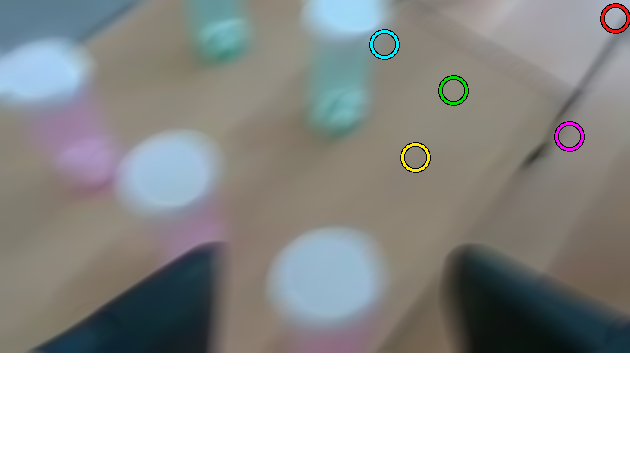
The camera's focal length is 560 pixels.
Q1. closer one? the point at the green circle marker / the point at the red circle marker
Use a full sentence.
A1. Of the point at the red circle marker and the point at the green circle marker, the one nearer the lens is the point at the green circle marker.

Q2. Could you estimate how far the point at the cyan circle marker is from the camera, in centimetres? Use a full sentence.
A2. The point at the cyan circle marker appears at a camera distance of 26.8 cm.

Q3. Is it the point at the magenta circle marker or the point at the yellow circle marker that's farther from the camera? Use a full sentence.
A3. Of the two, the point at the magenta circle marker and the point at the yellow circle marker, the farther is the point at the magenta circle marker.

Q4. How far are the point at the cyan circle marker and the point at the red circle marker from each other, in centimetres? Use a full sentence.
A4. The straight-line distance between the point at the cyan circle marker and the point at the red circle marker is 17.9 cm.

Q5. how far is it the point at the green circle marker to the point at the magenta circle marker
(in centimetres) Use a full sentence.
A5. The 3D distance between the point at the green circle marker and the point at the magenta circle marker comes to 9.0 cm.

